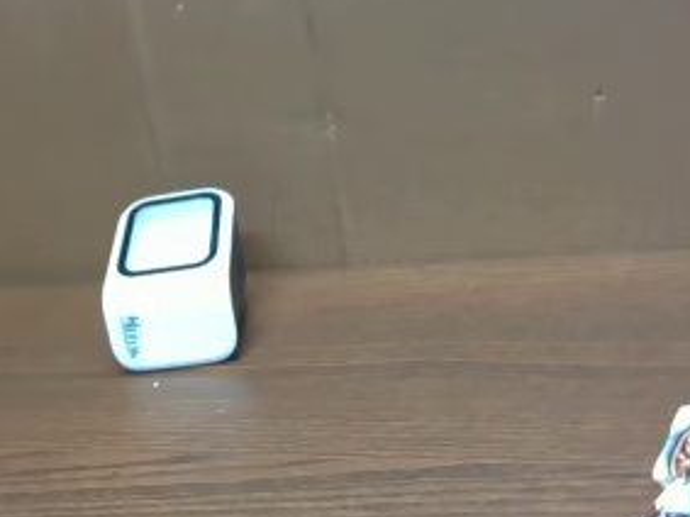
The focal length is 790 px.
1. Compute the depth of the spot at pixel (171, 345) in camera coordinates.
a) 203.1 inches
b) 20.8 inches
c) 95.0 inches
d) 44.4 inches
b
2. Distance from camera: which is greater, the spot at pixel (40, 330) or the spot at pixel (20, 252)?
a) the spot at pixel (40, 330)
b) the spot at pixel (20, 252)
b
3. Please compute the straight-line distance between the spot at pixel (493, 337) and the spot at pixel (415, 125).
a) 3.3 inches
b) 7.0 inches
b
4. Is the spot at pixel (415, 125) farther from the camera than the spot at pixel (493, 337)?
a) No
b) Yes
b
5. distance camera the spot at pixel (164, 135)
a) 152.2 inches
b) 25.6 inches
c) 84.1 inches
d) 46.4 inches
b
6. Find the depth of the spot at pixel (157, 42).
a) 13.2 inches
b) 24.4 inches
b
